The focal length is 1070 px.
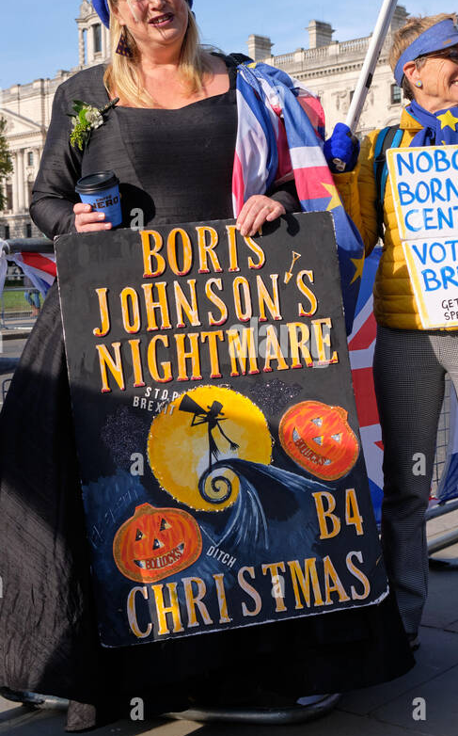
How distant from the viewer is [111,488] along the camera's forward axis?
8.68ft

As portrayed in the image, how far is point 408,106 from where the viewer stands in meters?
3.38

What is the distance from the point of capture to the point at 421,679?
10.7 feet

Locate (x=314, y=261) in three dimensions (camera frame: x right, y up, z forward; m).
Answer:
(0.22, 0.27, 2.71)

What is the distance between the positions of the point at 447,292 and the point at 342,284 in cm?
34

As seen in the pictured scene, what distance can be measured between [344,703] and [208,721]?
0.41 metres

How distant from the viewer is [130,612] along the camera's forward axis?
2.62m

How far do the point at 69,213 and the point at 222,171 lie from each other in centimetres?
42

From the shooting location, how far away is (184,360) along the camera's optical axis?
8.75 ft

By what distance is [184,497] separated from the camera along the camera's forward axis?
267 centimetres

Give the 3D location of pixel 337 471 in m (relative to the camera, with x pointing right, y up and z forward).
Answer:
(0.28, -0.26, 2.71)

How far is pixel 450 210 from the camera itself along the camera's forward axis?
3.26m

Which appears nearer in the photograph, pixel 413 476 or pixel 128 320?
pixel 128 320

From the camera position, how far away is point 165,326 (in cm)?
266

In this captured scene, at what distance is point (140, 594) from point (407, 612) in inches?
43.2

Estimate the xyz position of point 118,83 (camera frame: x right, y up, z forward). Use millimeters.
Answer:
(-297, 763, 2898)

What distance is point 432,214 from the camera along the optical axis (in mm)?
3256

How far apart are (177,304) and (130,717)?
1.12 metres

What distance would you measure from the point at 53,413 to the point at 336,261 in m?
0.81

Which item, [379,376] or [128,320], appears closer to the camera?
[128,320]

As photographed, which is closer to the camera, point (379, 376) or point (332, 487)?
point (332, 487)
